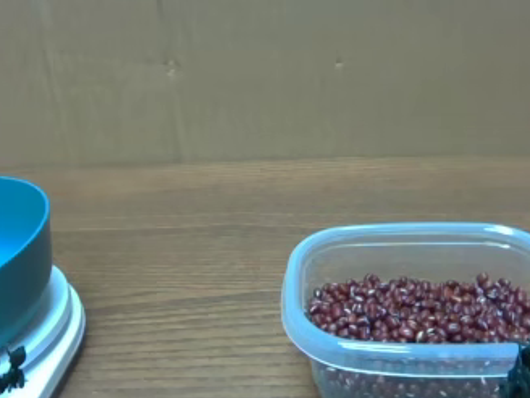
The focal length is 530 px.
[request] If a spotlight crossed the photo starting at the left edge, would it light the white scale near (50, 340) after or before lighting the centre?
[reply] Before.
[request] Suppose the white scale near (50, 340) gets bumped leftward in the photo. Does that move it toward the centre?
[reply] No.
